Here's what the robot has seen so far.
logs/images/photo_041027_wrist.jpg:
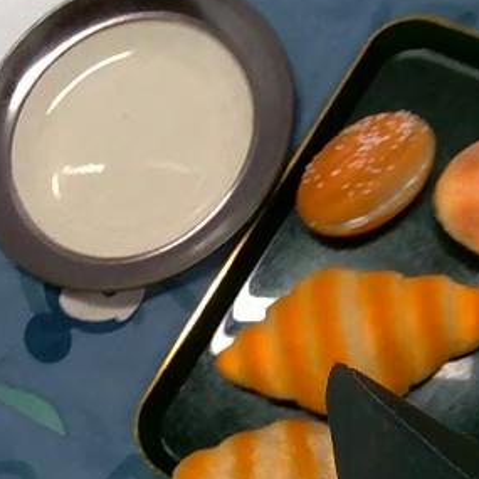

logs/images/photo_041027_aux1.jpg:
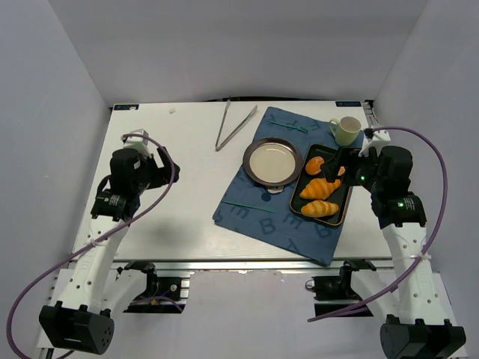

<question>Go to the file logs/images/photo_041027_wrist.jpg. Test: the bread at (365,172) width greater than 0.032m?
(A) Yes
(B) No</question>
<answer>(A) Yes</answer>
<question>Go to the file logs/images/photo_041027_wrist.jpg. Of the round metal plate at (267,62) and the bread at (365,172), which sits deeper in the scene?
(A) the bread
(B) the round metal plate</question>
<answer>(B) the round metal plate</answer>
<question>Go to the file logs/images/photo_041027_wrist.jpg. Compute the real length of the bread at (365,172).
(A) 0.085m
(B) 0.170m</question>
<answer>(A) 0.085m</answer>
